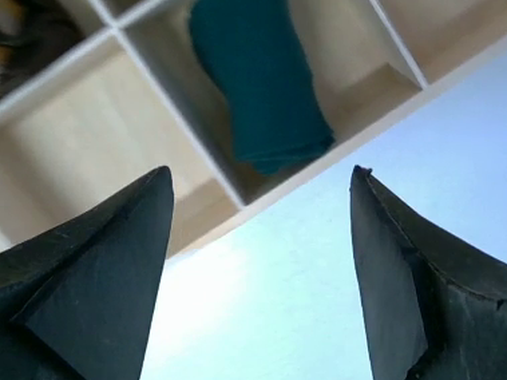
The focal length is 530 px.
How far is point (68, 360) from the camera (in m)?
0.08
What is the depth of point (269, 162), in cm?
24.9
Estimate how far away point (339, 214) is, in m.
0.32
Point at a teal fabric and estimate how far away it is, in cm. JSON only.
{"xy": [248, 47], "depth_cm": 24.8}
